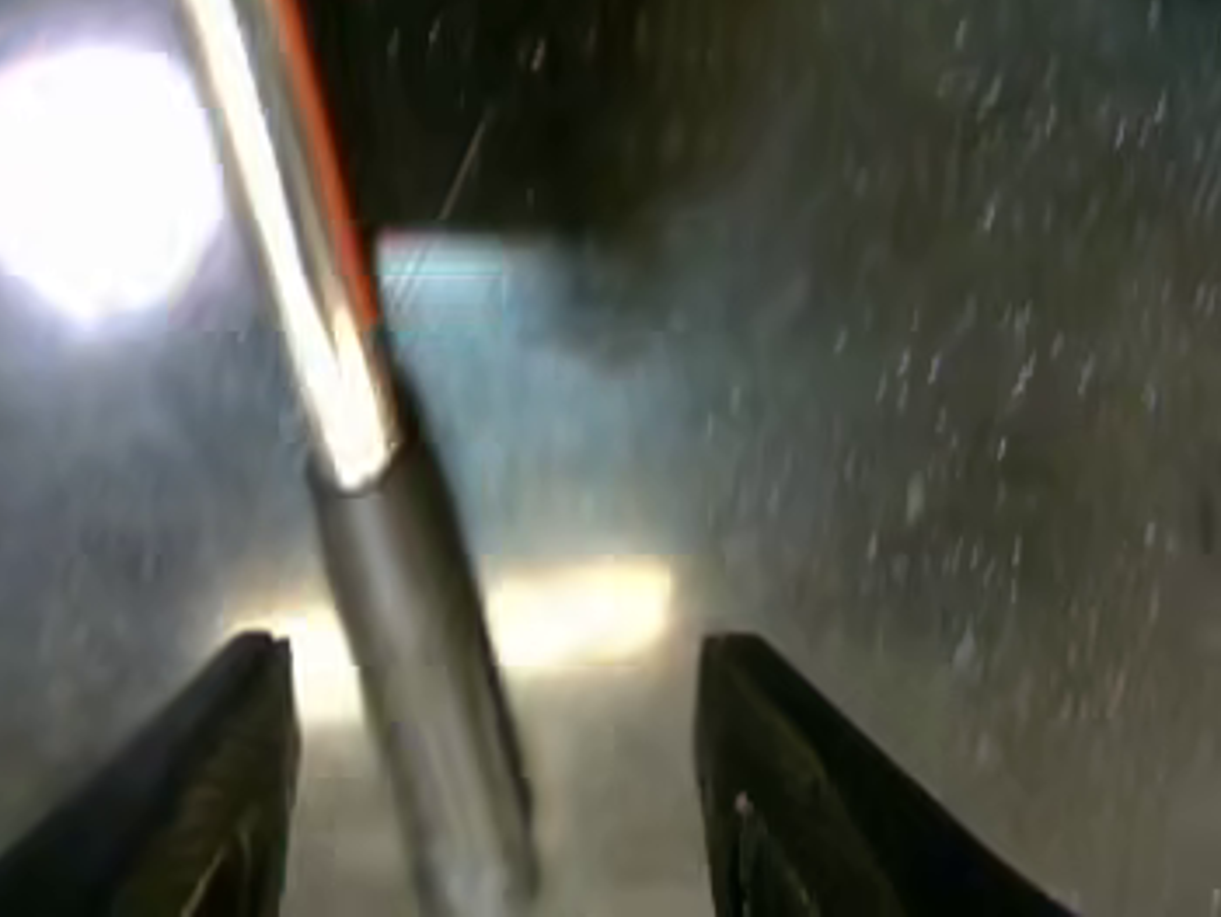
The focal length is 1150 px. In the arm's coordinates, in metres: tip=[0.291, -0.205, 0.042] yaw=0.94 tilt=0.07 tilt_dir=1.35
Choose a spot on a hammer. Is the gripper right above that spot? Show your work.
Hammer: pixel (301, 291)
Spot straight below the gripper: (484, 423)
Offset right in the picture ≈ -0.019 m
Offset up in the picture ≈ 0.018 m
Picture right, in the arm's axes = (cos(yaw), sin(yaw)) = (cos(0.94), sin(0.94)) = (0.590, 0.808)
Picture up, in the arm's axes = (-sin(yaw), cos(yaw)) = (-0.808, 0.590)
Move = offset right × picture right + offset up × picture up = -0.019 × (0.590, 0.808) + 0.018 × (-0.808, 0.590) = (-0.026, -0.005) m
Goal = tip + move = (0.291, -0.205) + (-0.026, -0.005) = (0.265, -0.210) m
Distance to move = √((-0.026)² + (-0.005)²) = 0.026 m
Lined up (within 0.02 m)? 0.026 ≥ 0.02, so no
